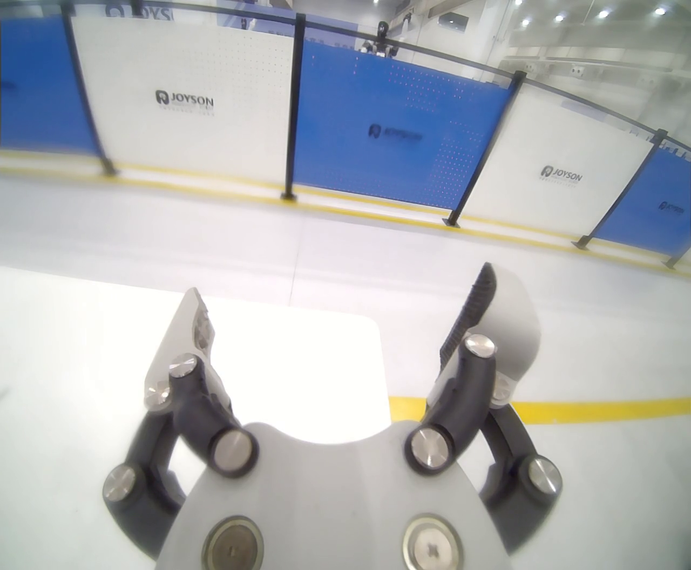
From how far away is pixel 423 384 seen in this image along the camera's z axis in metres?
1.097

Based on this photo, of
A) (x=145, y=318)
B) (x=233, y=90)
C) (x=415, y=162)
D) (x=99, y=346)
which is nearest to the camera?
(x=99, y=346)

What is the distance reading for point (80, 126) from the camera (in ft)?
5.980

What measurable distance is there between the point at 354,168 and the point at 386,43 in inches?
31.26

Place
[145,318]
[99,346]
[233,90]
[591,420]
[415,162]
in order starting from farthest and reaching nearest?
1. [415,162]
2. [233,90]
3. [591,420]
4. [145,318]
5. [99,346]

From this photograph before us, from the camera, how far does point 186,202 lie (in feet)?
5.999

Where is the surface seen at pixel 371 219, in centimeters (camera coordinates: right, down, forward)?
(25.3, -43.7, 200.6)

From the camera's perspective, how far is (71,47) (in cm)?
148.3

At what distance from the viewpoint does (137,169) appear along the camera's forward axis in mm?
2043

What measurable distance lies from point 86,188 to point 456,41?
9.580 ft

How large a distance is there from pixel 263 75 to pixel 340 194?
0.946m

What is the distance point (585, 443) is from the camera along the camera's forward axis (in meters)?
1.012

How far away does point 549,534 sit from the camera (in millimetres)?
777

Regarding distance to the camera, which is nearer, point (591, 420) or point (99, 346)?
point (99, 346)

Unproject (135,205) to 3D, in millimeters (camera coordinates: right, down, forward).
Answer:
(-1372, -481, 1714)

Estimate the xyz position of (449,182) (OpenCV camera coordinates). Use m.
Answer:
(0.910, -0.770, 2.080)

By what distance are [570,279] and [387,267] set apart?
4.859 ft

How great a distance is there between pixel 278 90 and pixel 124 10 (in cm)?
101.3

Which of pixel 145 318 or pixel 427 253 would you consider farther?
pixel 427 253

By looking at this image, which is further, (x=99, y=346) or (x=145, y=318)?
(x=145, y=318)

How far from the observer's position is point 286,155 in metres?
1.943

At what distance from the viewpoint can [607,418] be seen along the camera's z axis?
3.622 feet

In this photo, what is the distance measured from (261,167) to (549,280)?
2329 mm
